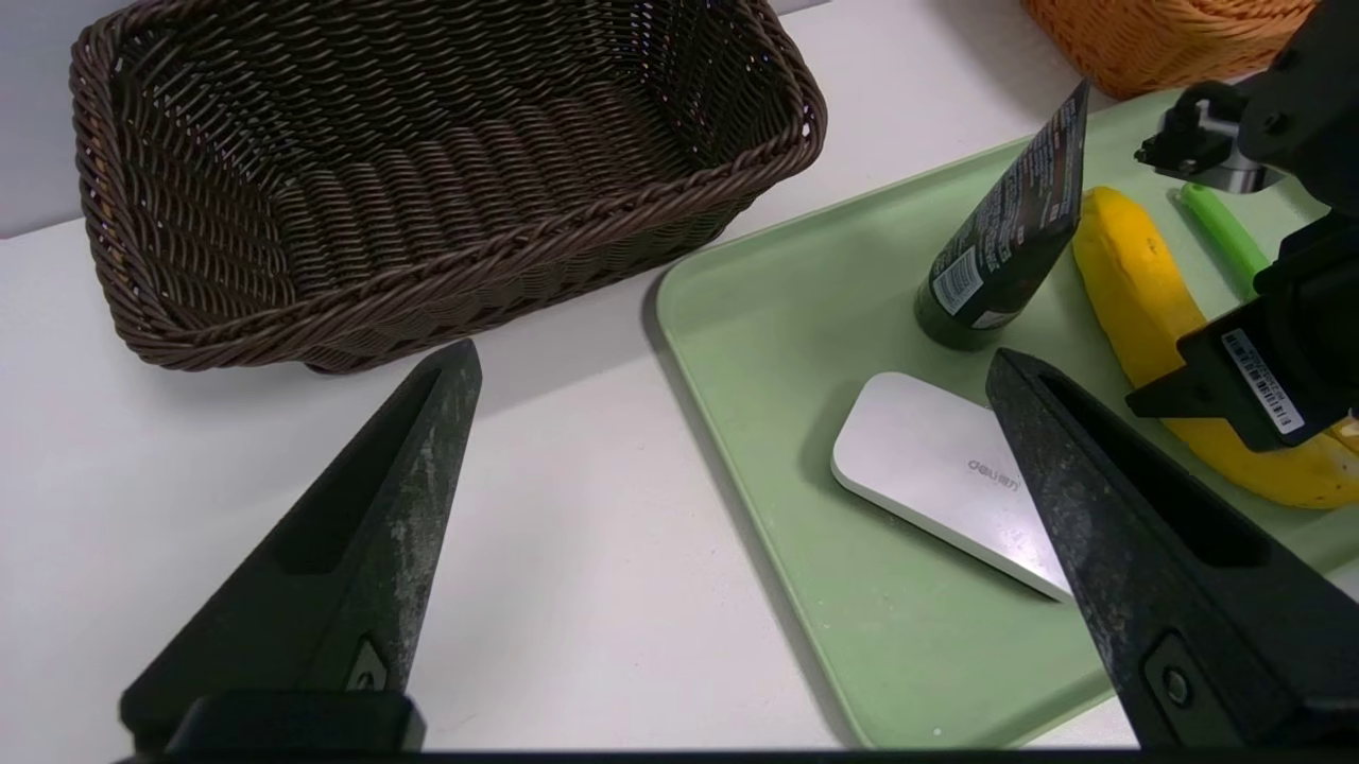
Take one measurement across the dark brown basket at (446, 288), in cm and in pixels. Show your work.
Actual size ≈ 27.8 cm
Edge pixels: (79, 187), (772, 187)
Apparent size = 772 − 79 = 693 px
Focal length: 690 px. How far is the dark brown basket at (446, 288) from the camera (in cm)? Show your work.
Depth = focal length × actual size / apparent size = 690 × 27.8 / 693 = 27.7 cm
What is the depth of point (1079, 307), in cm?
36.7
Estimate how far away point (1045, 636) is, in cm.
29.7
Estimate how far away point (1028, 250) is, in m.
0.27
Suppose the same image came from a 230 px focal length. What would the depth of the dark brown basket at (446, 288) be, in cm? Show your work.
Depth = focal length × actual size / apparent size = 230 × 27.8 / 693 = 9.2 cm
